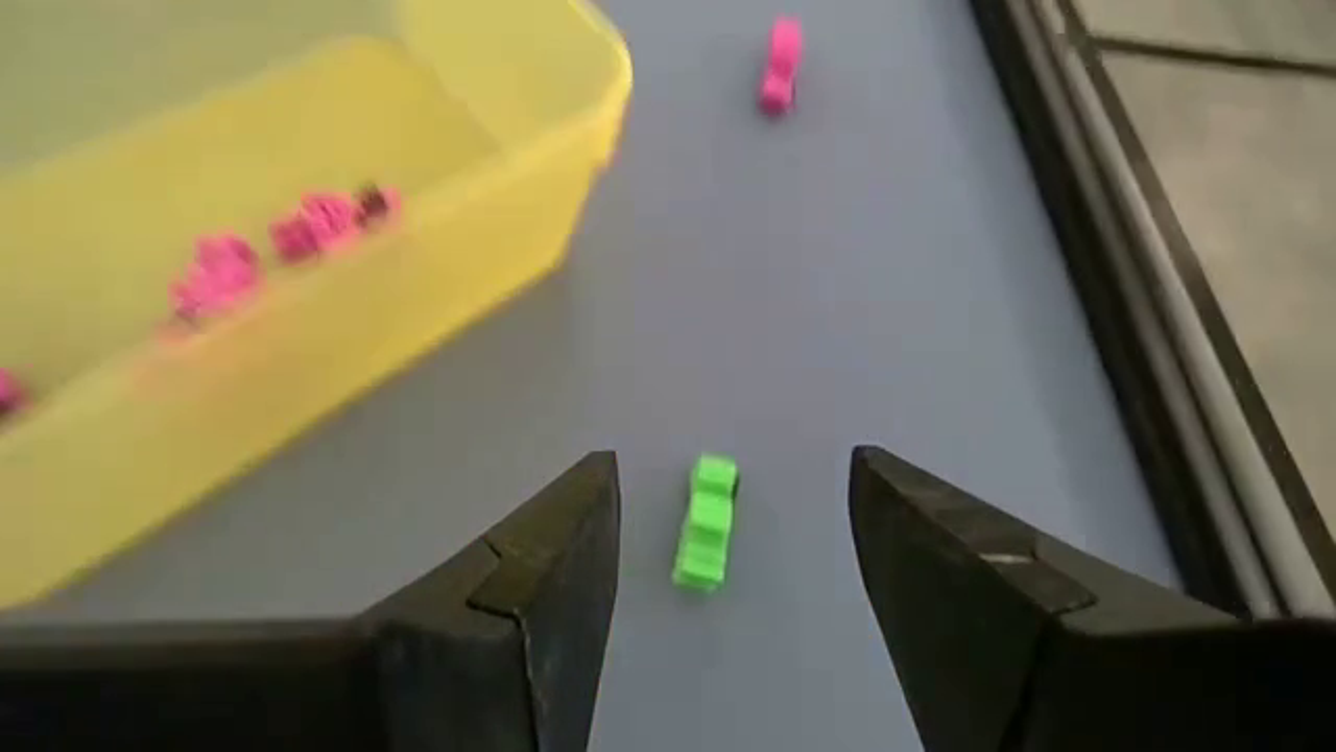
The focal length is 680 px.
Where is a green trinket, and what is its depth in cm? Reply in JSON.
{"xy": [706, 523], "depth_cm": 16.6}
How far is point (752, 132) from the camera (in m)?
0.245
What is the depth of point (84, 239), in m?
0.178
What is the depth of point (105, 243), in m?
0.178
